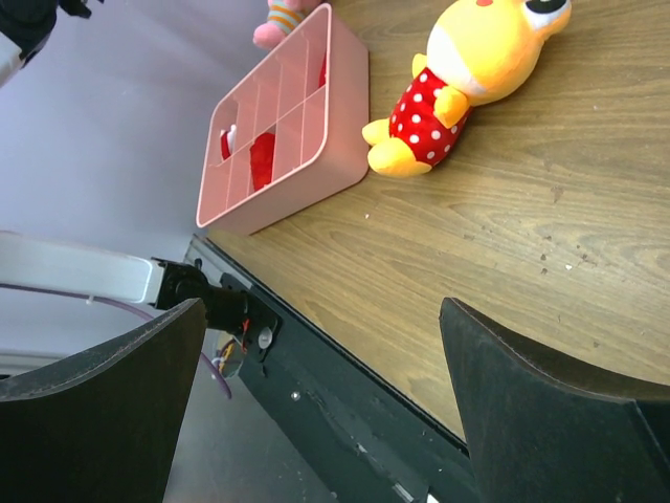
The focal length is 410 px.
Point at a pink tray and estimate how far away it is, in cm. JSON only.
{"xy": [317, 161], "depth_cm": 45.4}
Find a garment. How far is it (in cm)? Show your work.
Pixel: (415, 125)
Edges: (401, 97), (456, 141)
Apparent span = sqrt((456 - 401)^2 + (141 - 97)^2) = 70 px
Real span: about 6.8 cm
Depth = focal length * real span / apparent span = 410 * 6.8 / 70 = 39.8 cm
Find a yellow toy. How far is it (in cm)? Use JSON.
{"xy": [485, 42], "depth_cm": 32.5}
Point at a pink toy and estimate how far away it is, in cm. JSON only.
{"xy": [287, 15], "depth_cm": 67.5}
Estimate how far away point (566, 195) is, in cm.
32.7
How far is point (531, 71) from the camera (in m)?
0.350
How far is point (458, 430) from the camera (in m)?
0.344
